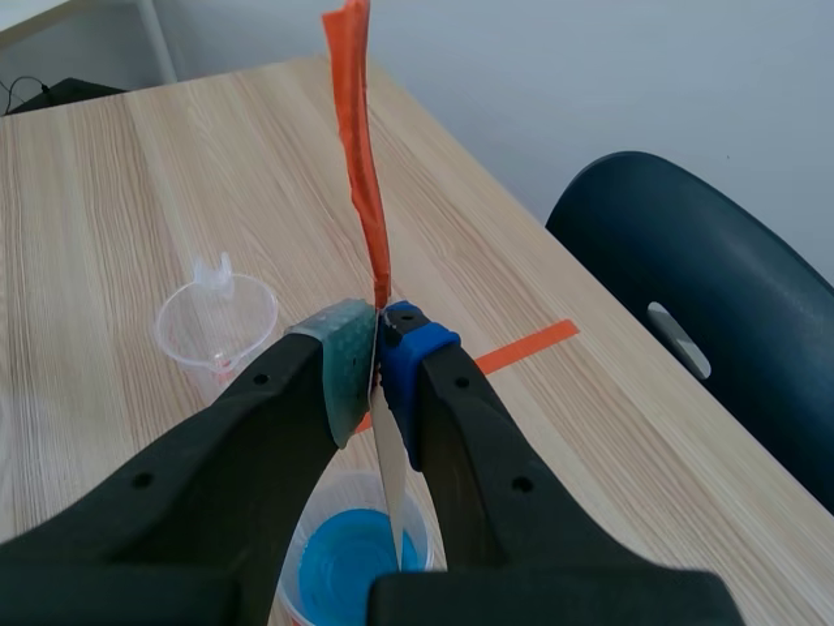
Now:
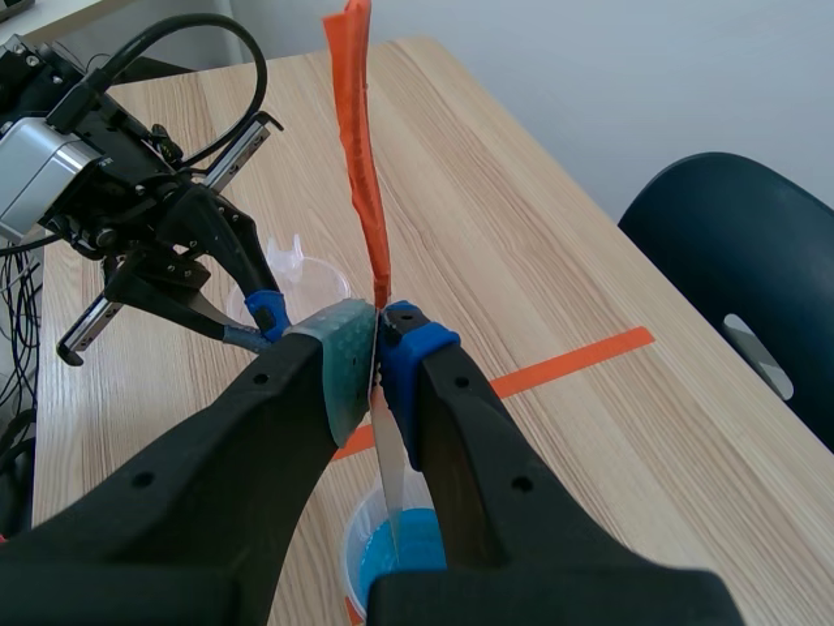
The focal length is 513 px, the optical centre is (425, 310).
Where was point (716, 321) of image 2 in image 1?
[638, 310]
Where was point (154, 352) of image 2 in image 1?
[86, 378]
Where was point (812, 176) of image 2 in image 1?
[726, 169]
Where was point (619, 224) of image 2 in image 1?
[546, 226]
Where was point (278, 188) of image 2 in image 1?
[210, 206]
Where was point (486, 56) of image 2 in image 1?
[418, 67]
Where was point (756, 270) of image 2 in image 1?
[670, 260]
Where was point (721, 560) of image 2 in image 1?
[642, 531]
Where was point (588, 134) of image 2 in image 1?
[520, 139]
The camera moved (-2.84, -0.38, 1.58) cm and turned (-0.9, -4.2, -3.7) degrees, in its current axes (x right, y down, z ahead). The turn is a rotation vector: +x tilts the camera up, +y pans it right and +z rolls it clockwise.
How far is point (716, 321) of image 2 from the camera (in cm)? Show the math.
Same point in image 1: (638, 310)
Lens distortion: small
Without the rotation = (638, 310) rotated by (0.9, 4.2, 3.7) degrees = (683, 317)
Parallax in x = 683 - 716 = -33 px
Pixels from centre = 683 - 425 = 258 px
Depth = (focal length * move right - pixels from centre * move ahead) / parallax = (513 * (-2.84) - 258 * 1.58) / (-33) = (-1456.92 - 407.64) / (-33) = -1864.56 / (-33) = 56.5 cm
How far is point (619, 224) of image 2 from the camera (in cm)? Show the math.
Same point in image 1: (546, 226)
Lens distortion: small
Without the rotation = (546, 226) rotated by (0.9, 4.2, 3.7) degrees = (592, 225)
Parallax in x = 592 - 619 = -27 px
Pixels from centre = 592 - 425 = 167 px
Depth = (focal length * move right - pixels from centre * move ahead) / parallax = (513 * (-2.84) - 167 * 1.58) / (-27) = (-1456.92 - 263.86) / (-27) = -1720.78 / (-27) = 63.7 cm
